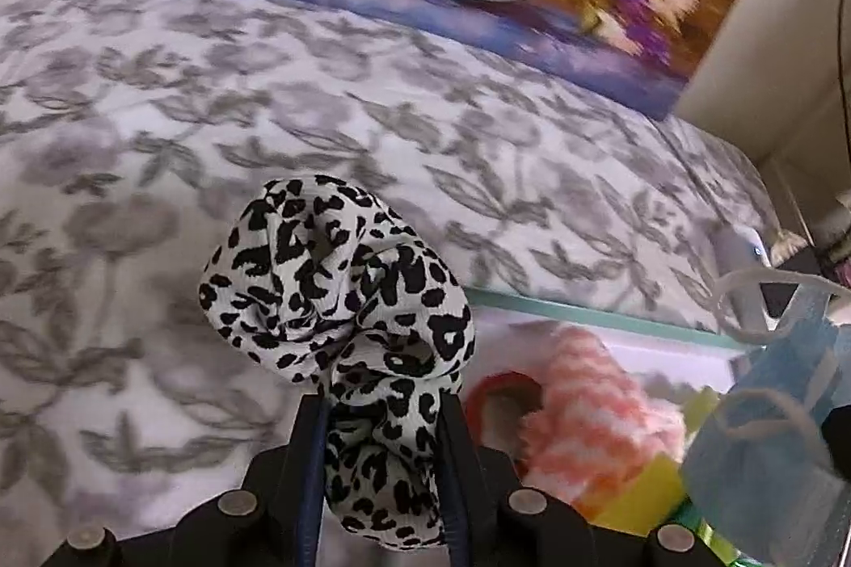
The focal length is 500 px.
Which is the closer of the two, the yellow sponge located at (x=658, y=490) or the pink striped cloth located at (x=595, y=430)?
the yellow sponge
